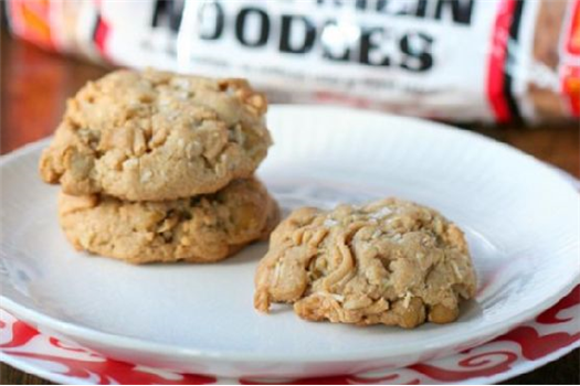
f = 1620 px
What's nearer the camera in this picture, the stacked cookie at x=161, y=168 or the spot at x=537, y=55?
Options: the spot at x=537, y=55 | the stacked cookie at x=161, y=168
the stacked cookie at x=161, y=168
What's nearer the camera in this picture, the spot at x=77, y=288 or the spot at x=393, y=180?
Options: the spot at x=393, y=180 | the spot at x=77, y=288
the spot at x=77, y=288
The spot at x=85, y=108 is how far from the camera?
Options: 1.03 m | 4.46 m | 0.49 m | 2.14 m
0.49 m
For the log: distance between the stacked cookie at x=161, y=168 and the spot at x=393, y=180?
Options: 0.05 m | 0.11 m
0.11 m
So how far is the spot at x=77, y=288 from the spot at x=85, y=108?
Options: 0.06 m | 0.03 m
0.06 m
